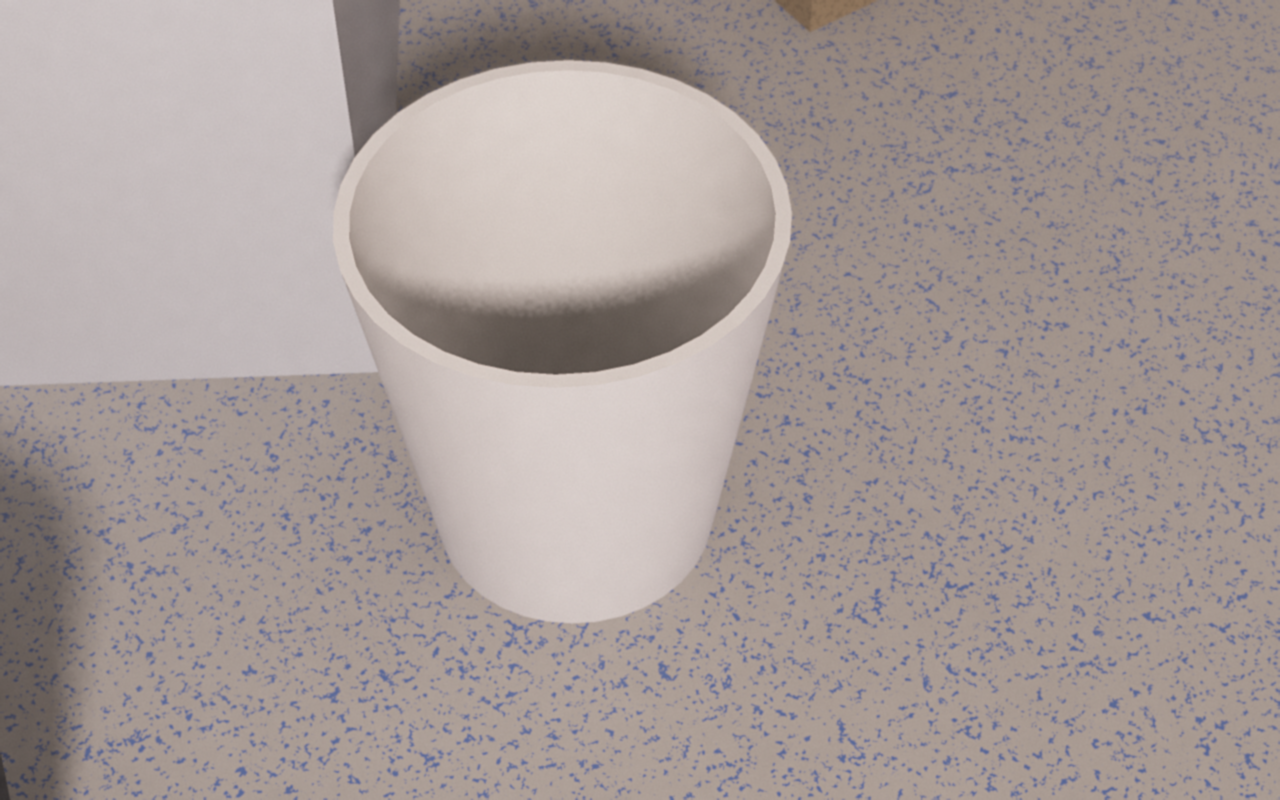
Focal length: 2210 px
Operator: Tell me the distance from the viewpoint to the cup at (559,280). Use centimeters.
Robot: Around 47.9 cm.
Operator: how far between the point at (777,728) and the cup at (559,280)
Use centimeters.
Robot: Straight line: 10.7 cm.
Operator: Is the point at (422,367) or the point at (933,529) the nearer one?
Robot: The point at (422,367) is closest.
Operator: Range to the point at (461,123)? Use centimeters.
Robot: 44.5 cm.
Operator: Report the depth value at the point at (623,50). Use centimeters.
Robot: Roughly 58.7 cm from the viewpoint.
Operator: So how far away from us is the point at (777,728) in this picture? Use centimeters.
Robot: It's about 45.2 cm away.
